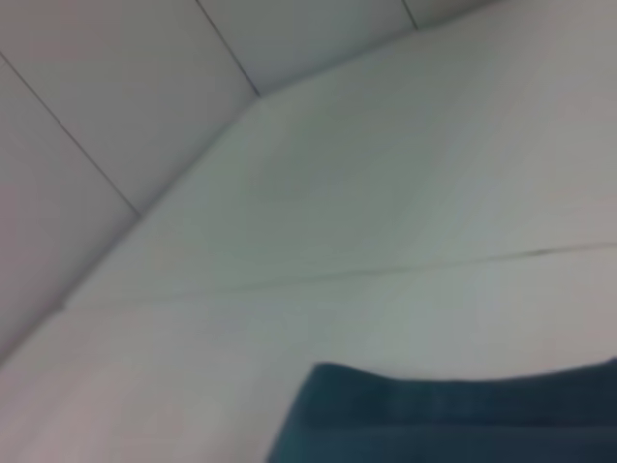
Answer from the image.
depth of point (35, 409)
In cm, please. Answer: 65 cm or so.
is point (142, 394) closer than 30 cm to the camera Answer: nope
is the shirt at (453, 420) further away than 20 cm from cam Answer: yep
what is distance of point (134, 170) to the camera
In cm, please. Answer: Depth: 104 cm.
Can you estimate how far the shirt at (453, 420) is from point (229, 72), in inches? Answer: They're about 39 in apart.
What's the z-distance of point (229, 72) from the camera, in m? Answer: Its depth is about 1.19 m.
